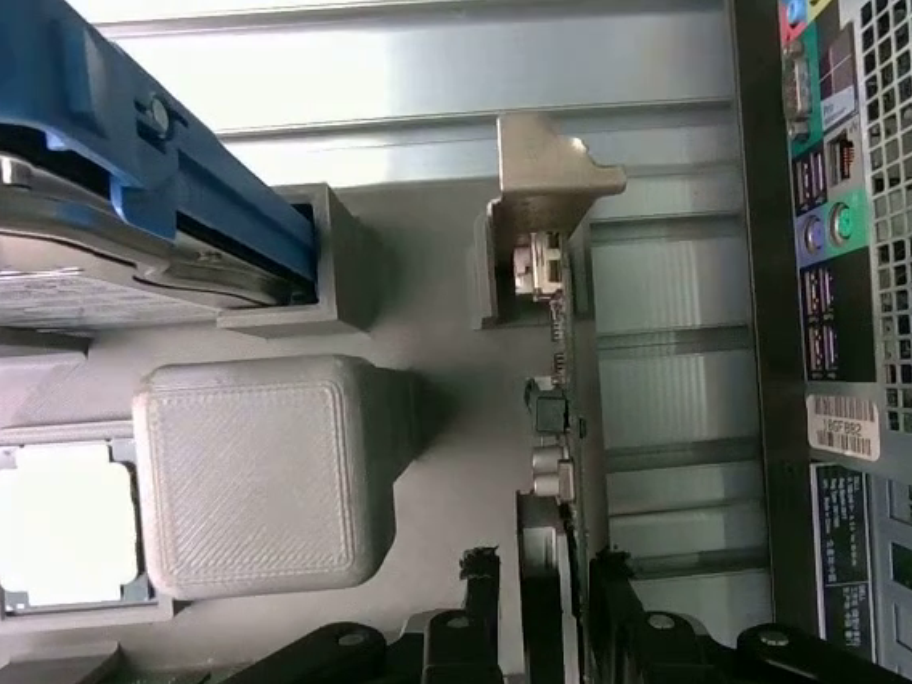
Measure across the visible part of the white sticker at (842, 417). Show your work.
Actual size ≈ 1.7 cm
Endpoints: (842, 397), (842, 453)
Apparent size = 453 - 397 = 56 px
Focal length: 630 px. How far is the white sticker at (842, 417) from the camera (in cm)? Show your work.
Distance from the camera = focal length · actual size / apparent size = 630 · 1.7 / 56 = 19.1 cm
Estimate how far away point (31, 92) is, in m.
0.064
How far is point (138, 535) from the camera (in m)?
0.197
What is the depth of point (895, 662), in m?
0.201
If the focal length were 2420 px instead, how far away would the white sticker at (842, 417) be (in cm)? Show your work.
Distance from the camera = focal length · actual size / apparent size = 2420 · 1.7 / 56 = 73.5 cm
